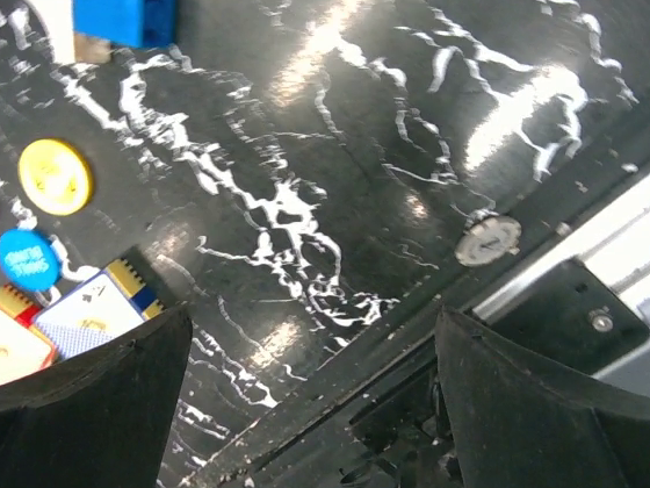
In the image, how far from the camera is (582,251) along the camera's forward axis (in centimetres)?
26.4

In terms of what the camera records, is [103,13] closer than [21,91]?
Yes

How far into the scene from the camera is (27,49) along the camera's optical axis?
10.84 inches

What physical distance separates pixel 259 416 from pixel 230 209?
172 mm

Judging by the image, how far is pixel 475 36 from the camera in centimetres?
23.0

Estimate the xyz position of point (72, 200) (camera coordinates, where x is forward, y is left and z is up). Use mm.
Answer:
(304, 171, 30)

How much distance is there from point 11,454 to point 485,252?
0.859ft

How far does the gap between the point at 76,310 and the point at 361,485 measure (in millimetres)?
260

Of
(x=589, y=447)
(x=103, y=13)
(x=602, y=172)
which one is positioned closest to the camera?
(x=589, y=447)

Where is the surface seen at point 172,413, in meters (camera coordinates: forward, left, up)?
(0.129, 0.044, -0.049)

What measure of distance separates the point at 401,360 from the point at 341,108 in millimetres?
178

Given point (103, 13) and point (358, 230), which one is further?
point (358, 230)

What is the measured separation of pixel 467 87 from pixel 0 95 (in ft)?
0.949

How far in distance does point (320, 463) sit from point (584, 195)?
0.277 m

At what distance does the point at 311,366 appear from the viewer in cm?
32.8

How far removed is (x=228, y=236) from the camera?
299 mm

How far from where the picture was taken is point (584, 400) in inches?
2.92

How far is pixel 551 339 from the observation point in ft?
0.920

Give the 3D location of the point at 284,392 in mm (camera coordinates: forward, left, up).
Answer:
(341, 30, -112)

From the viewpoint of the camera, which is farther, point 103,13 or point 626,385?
point 626,385

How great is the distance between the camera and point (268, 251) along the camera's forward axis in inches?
11.74

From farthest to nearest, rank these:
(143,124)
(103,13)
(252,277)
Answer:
1. (252,277)
2. (143,124)
3. (103,13)

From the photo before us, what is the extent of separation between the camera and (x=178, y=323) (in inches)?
5.22
